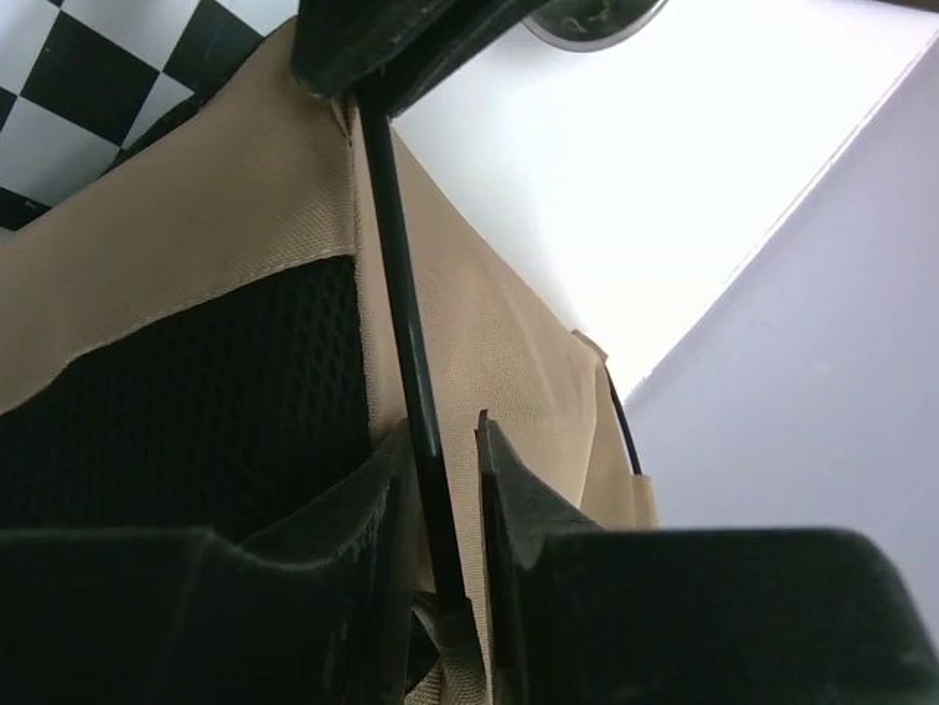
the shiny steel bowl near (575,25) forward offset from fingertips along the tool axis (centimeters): 25.0
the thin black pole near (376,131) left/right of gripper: left
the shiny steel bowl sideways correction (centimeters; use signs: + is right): 6.3
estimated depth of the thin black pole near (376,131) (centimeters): 11.7
